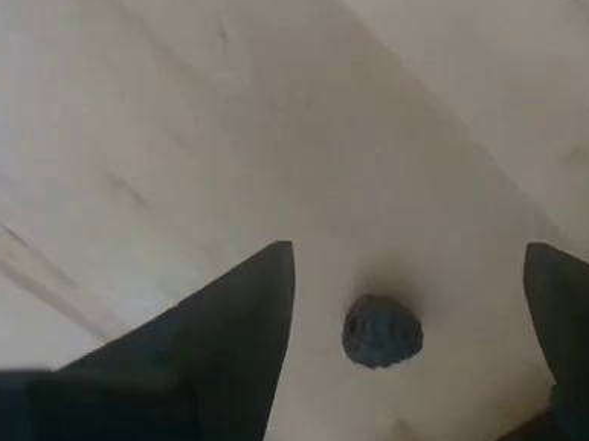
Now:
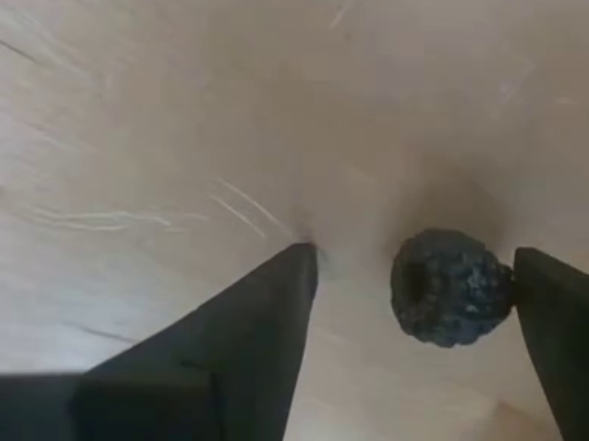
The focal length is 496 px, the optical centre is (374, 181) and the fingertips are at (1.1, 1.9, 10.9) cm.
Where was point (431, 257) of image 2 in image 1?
[365, 310]
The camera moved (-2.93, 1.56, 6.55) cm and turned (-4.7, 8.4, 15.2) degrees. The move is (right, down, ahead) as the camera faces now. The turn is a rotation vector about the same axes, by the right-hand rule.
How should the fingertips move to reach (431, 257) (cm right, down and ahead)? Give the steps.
Same point in image 1: (365, 310)
Lens distortion: small
Corrected for the turn = (365, 310) rotated by (4.7, -8.4, -15.2) degrees = (322, 276)
Parallax in x = 322 - 431 = -109 px
Pixels from centre = 322 - 374 = -52 px
Depth = (focal length * move right - pixels from centre * move ahead) / parallax = (496 * (-2.93) - (-52) * 6.55) / (-109) = (-1453.28 - (-340.6)) / (-109) = -1112.68 / (-109) = 10.2 cm
Right of the camera = (x - centre x) * depth / focal length = (431 - 374) * 10.2 / 496 = 1.2 cm
Down from the camera = (y - centre y) * depth / focal length = (257 - 181) * 10.2 / 496 = 1.6 cm
Offset = (right, down, depth) - fingertips = (1.2, 1.6, 10.2) - (1.1, 1.9, 10.9) = (0.1, -0.3, -0.7) cm
Between the fingers? yes
